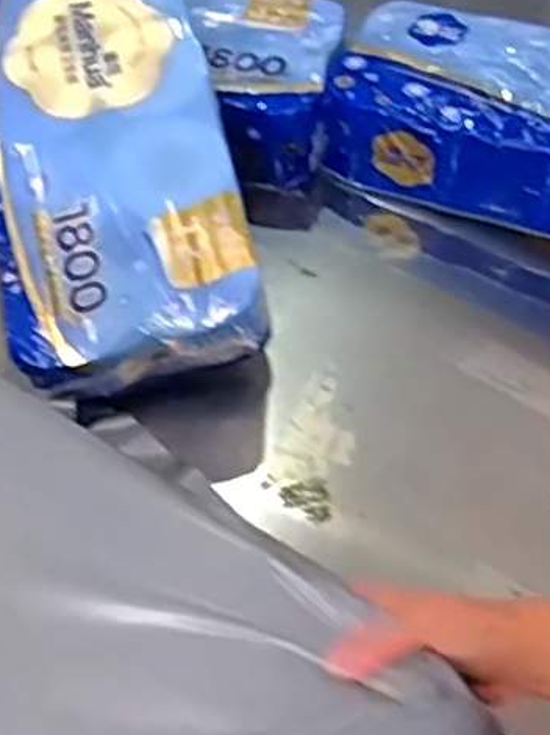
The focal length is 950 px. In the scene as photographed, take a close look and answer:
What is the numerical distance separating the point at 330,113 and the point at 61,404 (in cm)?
40.3

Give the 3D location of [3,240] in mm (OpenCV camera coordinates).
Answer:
(-226, -107, 786)

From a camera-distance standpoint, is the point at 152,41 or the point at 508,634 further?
the point at 152,41

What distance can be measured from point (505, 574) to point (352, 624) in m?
0.341

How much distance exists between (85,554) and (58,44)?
1.741 feet

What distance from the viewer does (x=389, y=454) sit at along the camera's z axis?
845 mm

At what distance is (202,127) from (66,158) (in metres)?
0.119

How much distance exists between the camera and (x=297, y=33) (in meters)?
1.009

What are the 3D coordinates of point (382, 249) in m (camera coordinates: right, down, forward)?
(0.118, -0.130, 1.035)

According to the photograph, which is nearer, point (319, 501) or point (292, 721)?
point (292, 721)

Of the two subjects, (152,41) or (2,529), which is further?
(152,41)

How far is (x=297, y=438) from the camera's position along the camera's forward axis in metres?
0.847

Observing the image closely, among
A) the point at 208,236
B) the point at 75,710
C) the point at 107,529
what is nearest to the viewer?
the point at 75,710

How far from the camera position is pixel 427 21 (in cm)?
101.6

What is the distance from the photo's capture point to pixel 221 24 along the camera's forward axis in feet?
3.260

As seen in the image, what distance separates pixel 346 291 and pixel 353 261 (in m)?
0.069

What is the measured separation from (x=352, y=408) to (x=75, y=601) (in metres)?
0.442

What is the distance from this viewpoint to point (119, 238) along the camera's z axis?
30.30 inches

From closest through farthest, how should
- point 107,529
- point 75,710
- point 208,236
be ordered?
point 75,710 → point 107,529 → point 208,236

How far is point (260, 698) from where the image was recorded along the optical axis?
45.0 centimetres

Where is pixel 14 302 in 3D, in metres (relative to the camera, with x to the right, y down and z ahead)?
(-0.212, -0.053, 0.773)

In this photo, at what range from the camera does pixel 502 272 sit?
1.003m

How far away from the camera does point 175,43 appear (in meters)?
0.837
